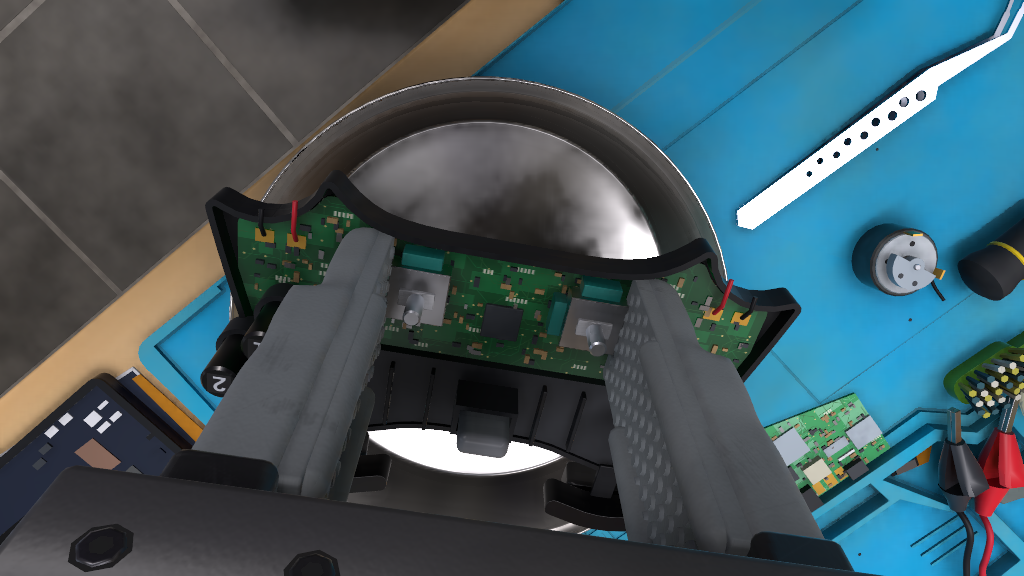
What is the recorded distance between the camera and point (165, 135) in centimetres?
92.9

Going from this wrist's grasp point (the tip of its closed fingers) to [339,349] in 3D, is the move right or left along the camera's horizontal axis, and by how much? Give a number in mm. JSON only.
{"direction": "left", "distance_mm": 26}

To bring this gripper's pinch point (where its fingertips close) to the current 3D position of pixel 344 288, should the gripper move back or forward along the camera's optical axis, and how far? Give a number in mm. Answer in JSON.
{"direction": "back", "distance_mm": 36}

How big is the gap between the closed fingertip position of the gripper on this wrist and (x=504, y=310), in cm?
0.1

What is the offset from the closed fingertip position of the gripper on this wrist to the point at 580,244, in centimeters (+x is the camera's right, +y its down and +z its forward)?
(2.5, -1.9, 6.6)

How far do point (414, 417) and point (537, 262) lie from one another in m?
0.06

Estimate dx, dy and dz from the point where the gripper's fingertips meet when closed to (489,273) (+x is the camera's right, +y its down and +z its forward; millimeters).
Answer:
(-4, -8, -4)

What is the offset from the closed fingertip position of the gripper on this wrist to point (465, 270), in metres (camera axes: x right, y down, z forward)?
(-0.009, -0.008, -0.004)

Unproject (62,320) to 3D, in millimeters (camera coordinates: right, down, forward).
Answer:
(-685, 49, 987)

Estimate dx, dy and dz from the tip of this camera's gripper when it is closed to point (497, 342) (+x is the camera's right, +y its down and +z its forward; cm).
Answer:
(-0.2, 0.9, 0.5)

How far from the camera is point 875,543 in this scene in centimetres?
27.0

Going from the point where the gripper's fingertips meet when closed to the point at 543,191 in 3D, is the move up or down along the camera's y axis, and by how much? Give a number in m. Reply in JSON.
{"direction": "up", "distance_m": 0.036}

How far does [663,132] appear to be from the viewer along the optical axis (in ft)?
0.73

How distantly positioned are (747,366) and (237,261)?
0.12 metres

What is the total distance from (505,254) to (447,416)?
4.9 cm

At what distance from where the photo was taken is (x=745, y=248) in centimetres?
23.4

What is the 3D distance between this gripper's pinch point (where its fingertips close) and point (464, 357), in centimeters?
1.8

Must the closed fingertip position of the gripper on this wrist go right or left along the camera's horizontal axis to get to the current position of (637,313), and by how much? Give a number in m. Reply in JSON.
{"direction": "right", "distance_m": 0.029}

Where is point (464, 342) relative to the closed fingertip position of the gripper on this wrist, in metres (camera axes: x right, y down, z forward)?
(-0.010, 0.009, 0.005)

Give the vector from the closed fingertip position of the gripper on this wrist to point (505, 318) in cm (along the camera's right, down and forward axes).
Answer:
(0.0, 0.3, 0.1)
